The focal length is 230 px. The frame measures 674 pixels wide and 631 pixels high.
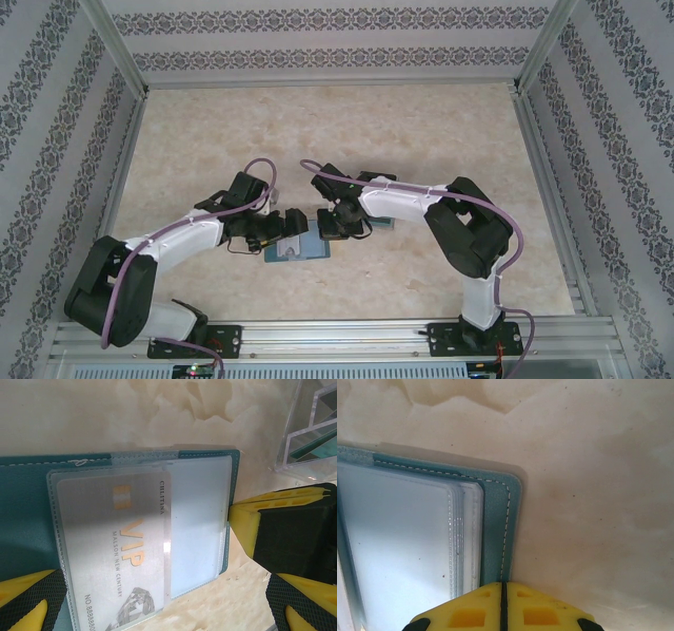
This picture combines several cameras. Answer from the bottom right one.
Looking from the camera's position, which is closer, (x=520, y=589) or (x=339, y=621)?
(x=520, y=589)

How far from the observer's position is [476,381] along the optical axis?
0.226ft

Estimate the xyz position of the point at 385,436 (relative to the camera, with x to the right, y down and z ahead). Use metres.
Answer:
(-0.046, -0.026, 0.086)

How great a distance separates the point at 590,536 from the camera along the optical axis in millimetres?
75

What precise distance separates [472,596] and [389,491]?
0.051 meters

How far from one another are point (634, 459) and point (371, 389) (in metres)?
0.091

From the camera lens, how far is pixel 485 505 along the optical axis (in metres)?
0.079

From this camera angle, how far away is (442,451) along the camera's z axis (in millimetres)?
80

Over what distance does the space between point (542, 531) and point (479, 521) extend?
0.023m

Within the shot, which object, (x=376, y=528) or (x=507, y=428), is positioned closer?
(x=507, y=428)

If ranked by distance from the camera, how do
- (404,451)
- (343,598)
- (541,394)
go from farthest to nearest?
(343,598)
(404,451)
(541,394)

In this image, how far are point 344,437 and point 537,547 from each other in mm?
90

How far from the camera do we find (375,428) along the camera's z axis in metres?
0.086

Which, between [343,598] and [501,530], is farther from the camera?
[343,598]

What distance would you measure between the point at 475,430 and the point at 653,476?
0.055 meters

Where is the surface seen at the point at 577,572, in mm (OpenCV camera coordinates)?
(26, 25, 81)

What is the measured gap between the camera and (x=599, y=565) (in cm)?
7.7

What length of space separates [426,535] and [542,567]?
1.83 inches

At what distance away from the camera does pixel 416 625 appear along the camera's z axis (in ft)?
0.196

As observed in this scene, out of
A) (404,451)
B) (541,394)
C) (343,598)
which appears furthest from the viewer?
(343,598)

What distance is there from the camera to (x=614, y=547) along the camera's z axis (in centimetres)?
7.3

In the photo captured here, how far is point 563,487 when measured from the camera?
0.072 meters

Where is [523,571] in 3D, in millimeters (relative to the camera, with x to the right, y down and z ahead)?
(7, 26, 88)
